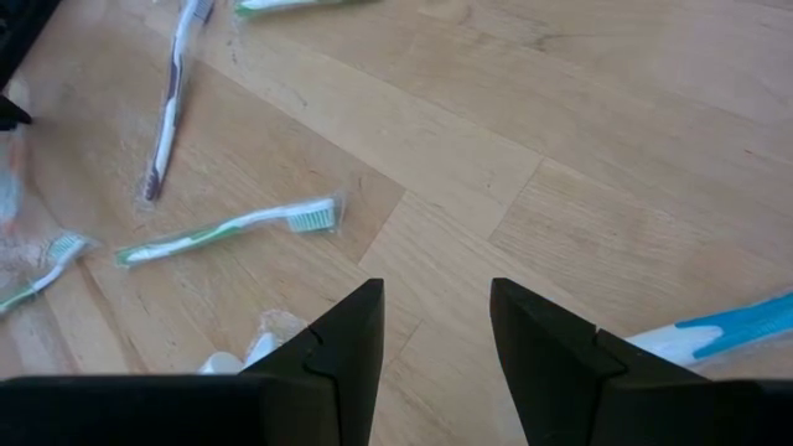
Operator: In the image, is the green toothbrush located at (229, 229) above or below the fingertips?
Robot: above
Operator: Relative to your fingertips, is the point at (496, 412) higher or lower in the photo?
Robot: lower
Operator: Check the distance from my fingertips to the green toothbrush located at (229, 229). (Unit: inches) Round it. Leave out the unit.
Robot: 7
